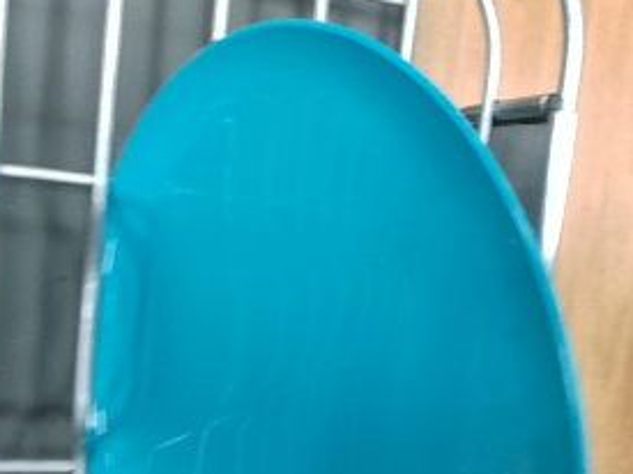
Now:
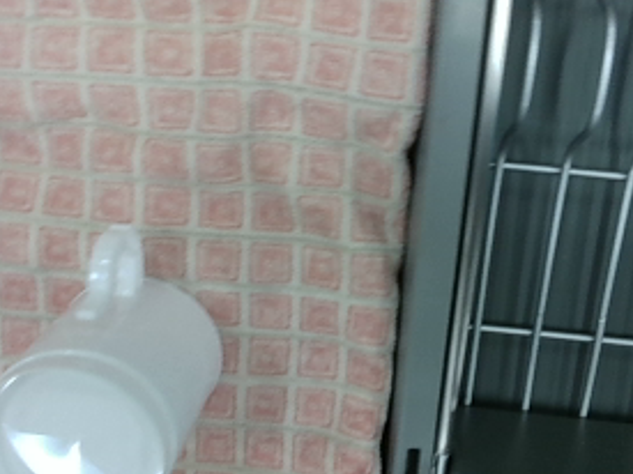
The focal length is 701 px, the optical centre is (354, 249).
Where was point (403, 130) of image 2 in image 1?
out of view
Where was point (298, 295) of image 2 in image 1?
out of view
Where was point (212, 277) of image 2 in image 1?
out of view
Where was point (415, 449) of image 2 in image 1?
out of view
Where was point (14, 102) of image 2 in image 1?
out of view
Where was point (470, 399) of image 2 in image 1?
out of view
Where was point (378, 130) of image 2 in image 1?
out of view
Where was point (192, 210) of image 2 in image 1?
out of view
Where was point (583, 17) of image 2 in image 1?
out of view
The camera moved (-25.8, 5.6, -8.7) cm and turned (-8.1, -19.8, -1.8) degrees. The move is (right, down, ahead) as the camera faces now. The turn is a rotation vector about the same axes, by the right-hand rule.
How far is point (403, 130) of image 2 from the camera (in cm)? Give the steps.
In image 1: out of view, so can't triangulate
Depth by eye ≈ 27.4 cm
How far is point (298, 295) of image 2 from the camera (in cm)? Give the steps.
In image 1: out of view, so can't triangulate
Depth by eye ≈ 30.2 cm
